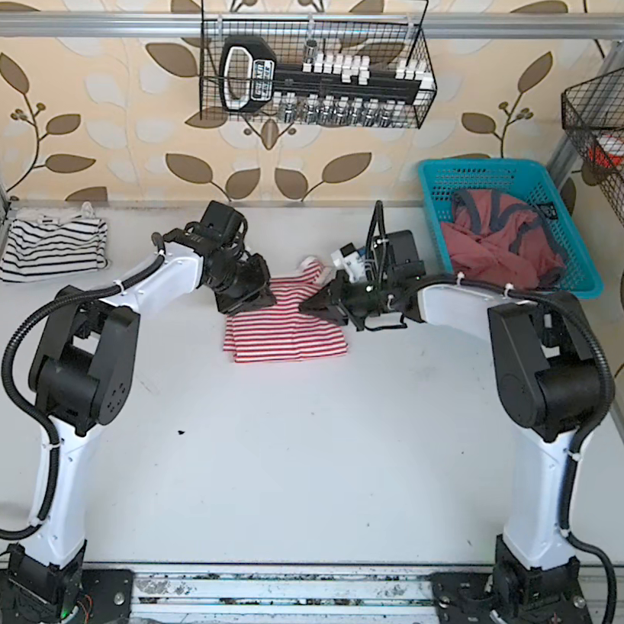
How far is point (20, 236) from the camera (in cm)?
113.0
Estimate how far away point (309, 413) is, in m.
0.94
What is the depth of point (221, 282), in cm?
85.6
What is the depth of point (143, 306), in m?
0.62
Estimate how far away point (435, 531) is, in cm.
84.3
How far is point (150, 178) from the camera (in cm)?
121.5
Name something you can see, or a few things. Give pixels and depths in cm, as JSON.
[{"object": "black white striped tank top", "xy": [43, 246], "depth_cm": 112.2}, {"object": "black vial rack", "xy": [330, 88], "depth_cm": 84.9}]
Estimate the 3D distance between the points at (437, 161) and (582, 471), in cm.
73.9
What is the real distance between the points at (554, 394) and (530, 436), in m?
0.06
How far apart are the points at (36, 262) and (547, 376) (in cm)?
88.7
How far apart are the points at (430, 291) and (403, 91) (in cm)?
31.3
